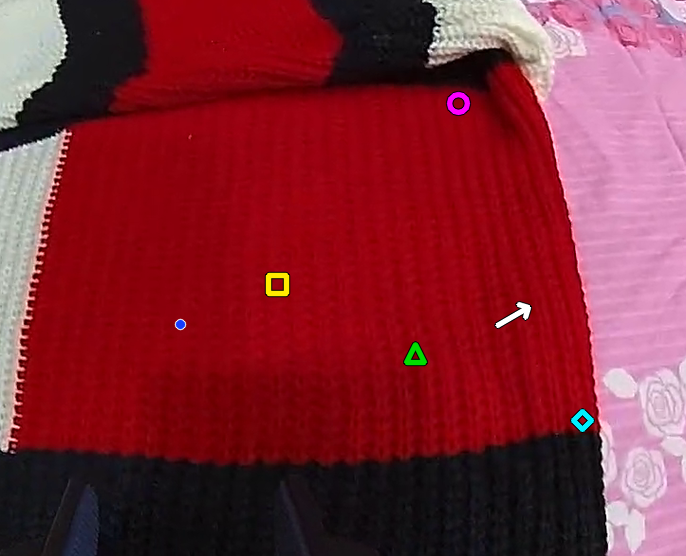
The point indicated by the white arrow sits 192 mm from the camera.
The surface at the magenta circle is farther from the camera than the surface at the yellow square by 41 mm.
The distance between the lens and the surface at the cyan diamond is 171 mm.
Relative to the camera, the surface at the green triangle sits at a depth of 187 mm.
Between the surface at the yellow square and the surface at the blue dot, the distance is 36 mm.
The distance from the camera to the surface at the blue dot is 196 mm.
